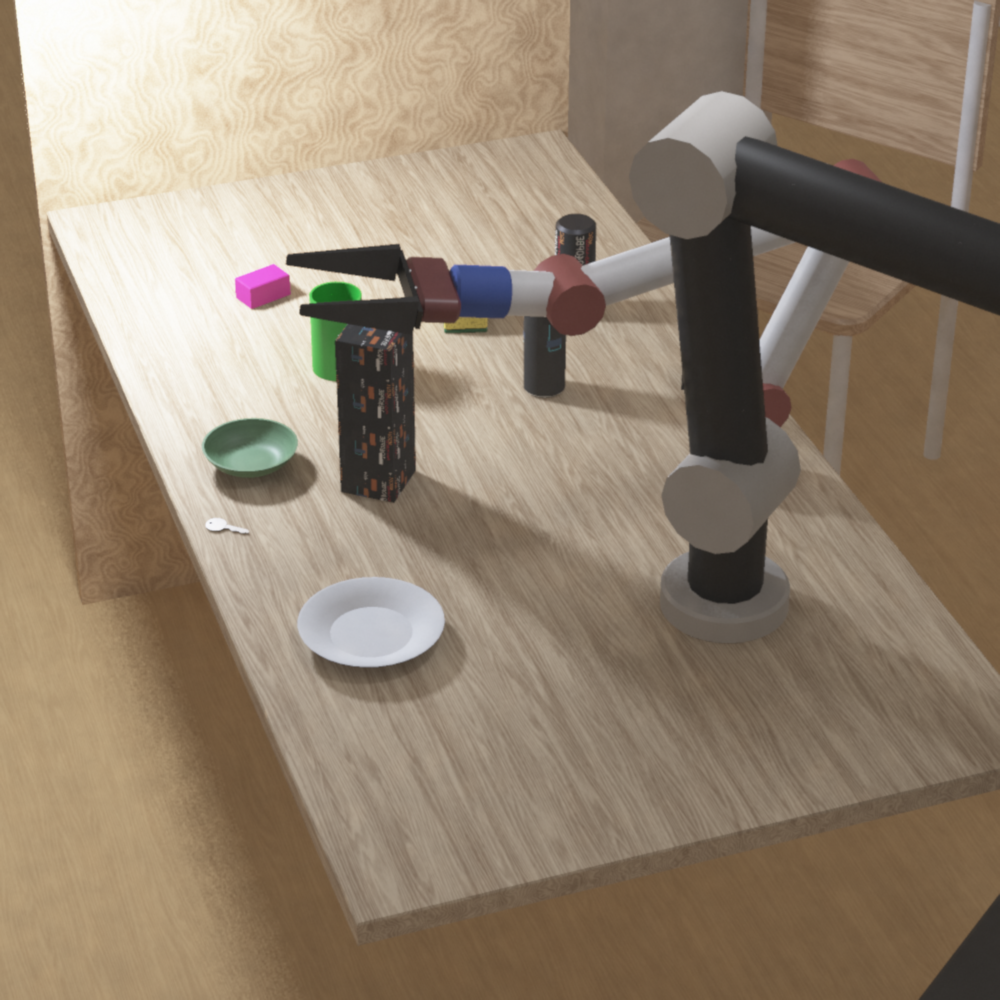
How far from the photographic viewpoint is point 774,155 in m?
2.646

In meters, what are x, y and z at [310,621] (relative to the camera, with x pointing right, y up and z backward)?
(-0.209, -0.134, -2.944)

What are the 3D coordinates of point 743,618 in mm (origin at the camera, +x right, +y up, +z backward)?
(267, -130, -2917)

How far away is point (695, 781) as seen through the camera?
2.747 metres

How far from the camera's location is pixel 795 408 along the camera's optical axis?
4595mm

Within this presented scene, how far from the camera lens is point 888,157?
5.356m

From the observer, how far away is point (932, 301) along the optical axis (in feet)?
16.049

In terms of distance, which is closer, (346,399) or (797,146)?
(346,399)

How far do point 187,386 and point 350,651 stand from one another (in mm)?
593

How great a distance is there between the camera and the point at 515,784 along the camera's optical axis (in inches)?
107.98

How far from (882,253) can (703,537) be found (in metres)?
0.424

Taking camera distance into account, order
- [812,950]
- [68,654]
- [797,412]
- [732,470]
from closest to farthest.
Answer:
1. [732,470]
2. [812,950]
3. [68,654]
4. [797,412]

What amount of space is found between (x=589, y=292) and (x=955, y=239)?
18.64 inches

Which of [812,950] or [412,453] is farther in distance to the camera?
[812,950]

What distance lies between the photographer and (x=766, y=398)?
3095mm

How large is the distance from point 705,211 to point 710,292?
0.106 metres

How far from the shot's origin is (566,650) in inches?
115.18

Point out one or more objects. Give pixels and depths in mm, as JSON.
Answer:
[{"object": "bowl", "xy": [250, 446], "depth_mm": 3247}, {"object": "box", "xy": [375, 411], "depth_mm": 3090}]
